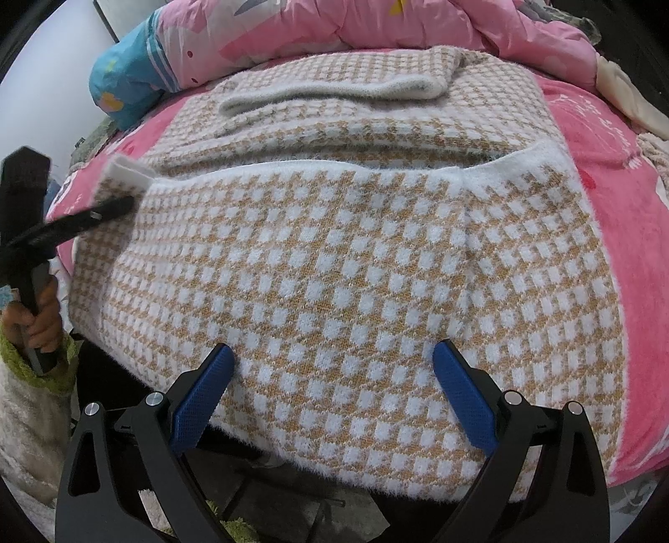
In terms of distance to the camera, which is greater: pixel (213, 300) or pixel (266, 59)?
pixel (266, 59)
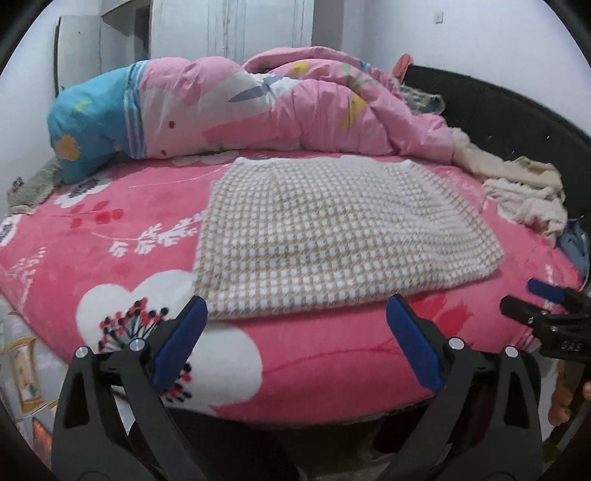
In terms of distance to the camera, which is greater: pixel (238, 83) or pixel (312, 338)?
pixel (238, 83)
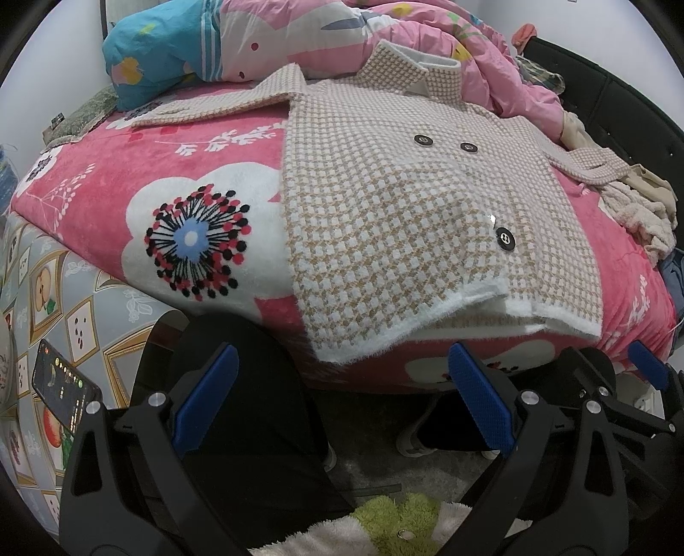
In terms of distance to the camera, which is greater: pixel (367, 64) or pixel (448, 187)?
pixel (367, 64)
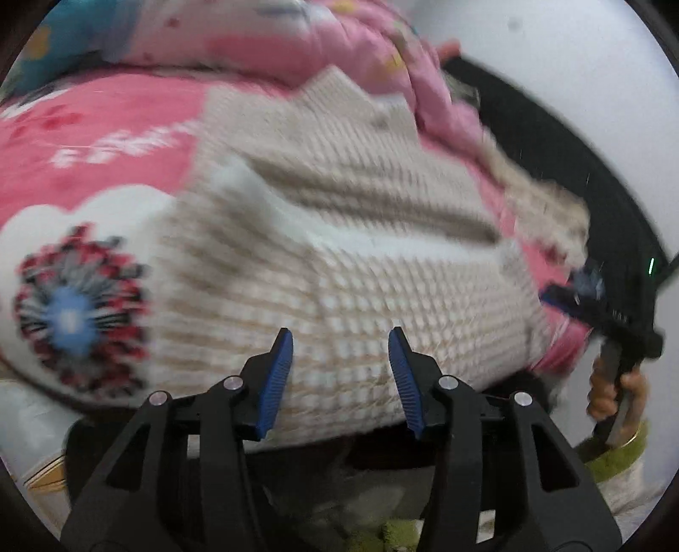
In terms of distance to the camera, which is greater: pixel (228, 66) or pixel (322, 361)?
pixel (228, 66)
